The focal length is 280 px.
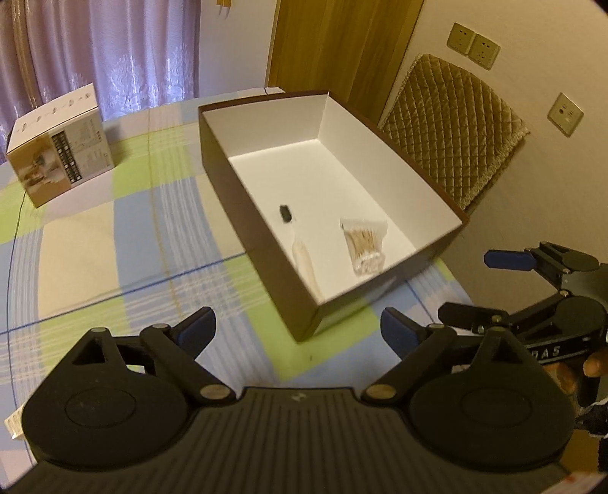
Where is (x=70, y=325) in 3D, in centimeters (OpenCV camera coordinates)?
(-29.6, 10.8, 26.4)

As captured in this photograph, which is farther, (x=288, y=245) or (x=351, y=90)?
(x=351, y=90)

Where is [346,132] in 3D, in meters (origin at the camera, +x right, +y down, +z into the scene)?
(0.085, -0.196, 0.476)

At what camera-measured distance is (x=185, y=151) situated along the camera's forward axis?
0.477 meters

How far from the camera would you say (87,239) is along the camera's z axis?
1.110 feet

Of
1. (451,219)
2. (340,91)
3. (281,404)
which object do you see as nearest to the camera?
(281,404)

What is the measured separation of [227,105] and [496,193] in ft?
2.559

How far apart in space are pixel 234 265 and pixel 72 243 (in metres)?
0.264

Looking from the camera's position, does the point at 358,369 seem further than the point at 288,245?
No

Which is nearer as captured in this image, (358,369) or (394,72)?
(358,369)

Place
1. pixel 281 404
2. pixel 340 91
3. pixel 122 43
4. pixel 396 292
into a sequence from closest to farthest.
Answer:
1. pixel 281 404
2. pixel 396 292
3. pixel 340 91
4. pixel 122 43

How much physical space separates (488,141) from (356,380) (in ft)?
2.290

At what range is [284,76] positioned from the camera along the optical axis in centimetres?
67.1

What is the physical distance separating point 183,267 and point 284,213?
165 mm

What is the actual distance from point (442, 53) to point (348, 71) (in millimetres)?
324

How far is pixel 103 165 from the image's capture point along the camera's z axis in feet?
1.329

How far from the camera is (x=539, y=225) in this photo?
597 millimetres

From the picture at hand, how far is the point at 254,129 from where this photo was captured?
0.460m

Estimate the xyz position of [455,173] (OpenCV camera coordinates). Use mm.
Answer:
(462, -204, 731)

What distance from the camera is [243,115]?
0.424m

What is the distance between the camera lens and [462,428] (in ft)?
0.131

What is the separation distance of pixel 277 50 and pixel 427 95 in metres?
0.471

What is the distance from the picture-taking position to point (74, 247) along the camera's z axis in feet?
1.068
